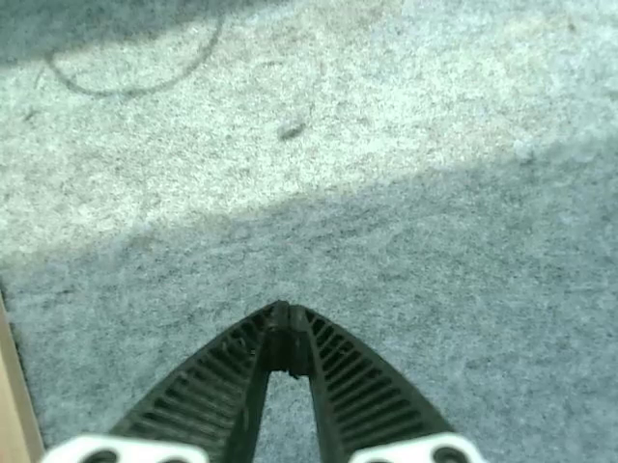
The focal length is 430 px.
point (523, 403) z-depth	6.3 inches
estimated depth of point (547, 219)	7.1 inches
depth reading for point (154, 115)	7.9 inches
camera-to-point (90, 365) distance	6.7 inches
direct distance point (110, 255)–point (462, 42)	7.2 inches
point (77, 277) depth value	7.1 inches
